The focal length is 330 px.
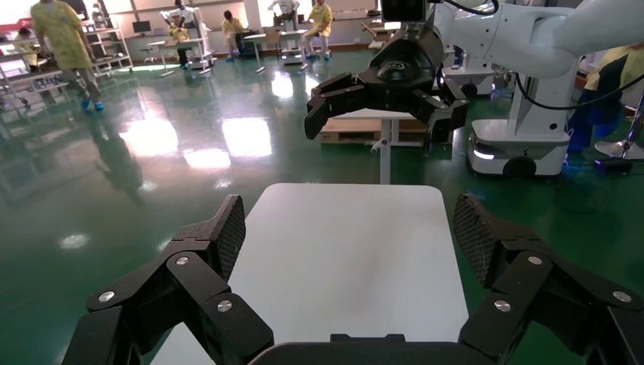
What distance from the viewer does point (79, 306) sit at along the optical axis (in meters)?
1.63
